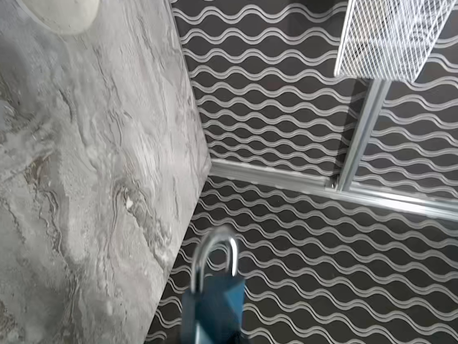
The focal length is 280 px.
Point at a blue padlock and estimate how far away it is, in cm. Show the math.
Location: (202, 313)
Edge pixels: (182, 303), (243, 306)
Apparent size = √((243 - 182)² + (306 - 303)²) = 61 px
Actual size ≈ 1.9 cm
Depth = focal length · actual size / apparent size = 280 · 1.9 / 61 = 8.7 cm
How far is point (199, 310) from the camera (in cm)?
8.0
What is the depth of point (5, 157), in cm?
28.2
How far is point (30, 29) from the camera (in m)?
0.283
